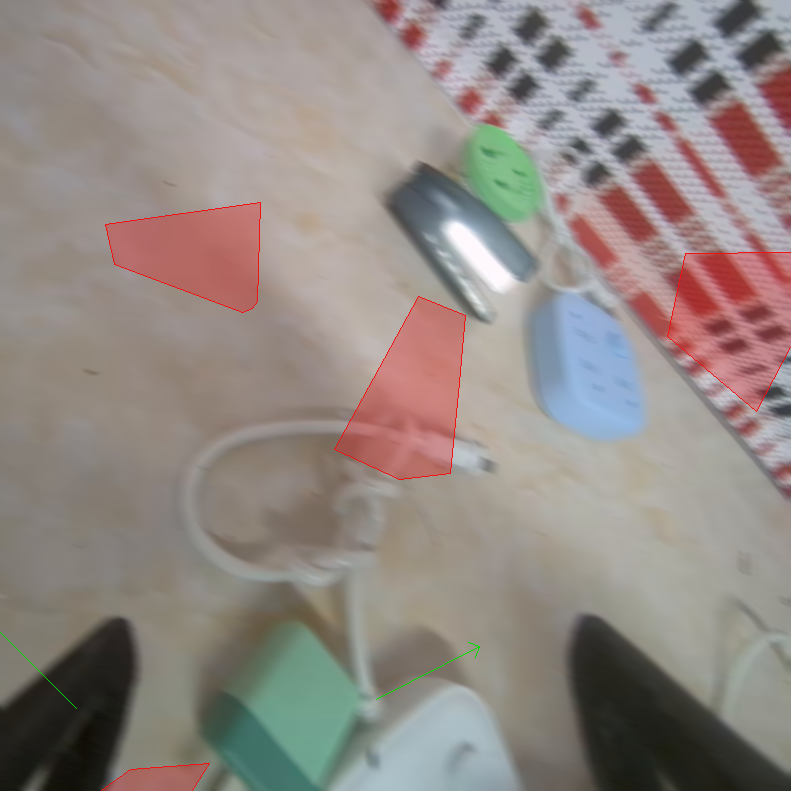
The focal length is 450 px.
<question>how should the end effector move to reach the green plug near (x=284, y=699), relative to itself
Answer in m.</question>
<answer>left 0.02; down 0.08; forward 0.04</answer>
